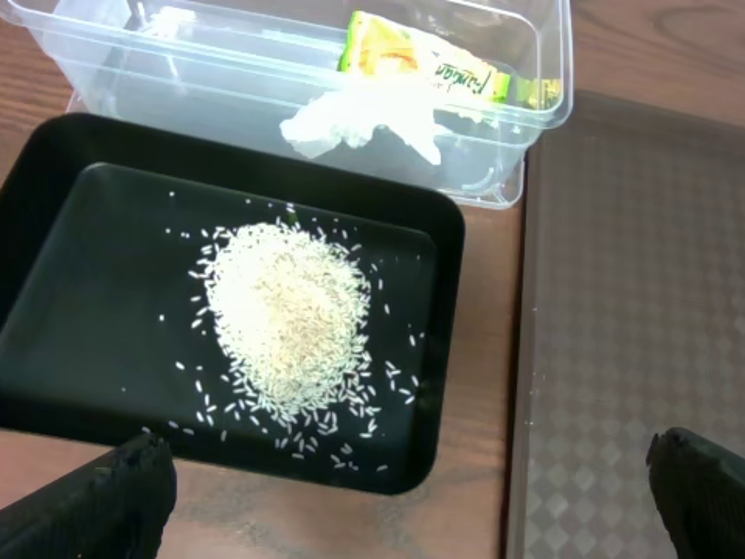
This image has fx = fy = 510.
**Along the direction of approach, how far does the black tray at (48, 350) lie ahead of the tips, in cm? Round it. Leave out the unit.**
17

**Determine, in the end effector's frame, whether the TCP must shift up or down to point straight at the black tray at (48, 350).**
down

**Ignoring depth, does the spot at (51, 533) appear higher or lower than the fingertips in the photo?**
lower

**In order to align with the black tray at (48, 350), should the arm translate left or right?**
left

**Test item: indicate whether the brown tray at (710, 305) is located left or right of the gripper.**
right

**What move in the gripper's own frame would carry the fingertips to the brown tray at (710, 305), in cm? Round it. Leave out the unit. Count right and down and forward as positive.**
23, 11, 26

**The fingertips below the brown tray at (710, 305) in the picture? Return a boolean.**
true

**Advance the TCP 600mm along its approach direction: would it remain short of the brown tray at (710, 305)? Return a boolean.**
false

